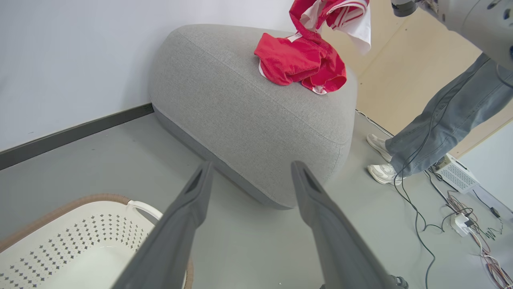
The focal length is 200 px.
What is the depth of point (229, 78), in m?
0.43
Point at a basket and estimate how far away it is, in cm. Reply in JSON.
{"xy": [73, 249], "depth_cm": 30.5}
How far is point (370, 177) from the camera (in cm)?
100.7
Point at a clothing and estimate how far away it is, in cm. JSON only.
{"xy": [455, 119], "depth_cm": 82.2}
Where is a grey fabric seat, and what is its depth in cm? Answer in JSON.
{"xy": [257, 125], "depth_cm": 42.5}
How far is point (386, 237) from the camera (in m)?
0.74
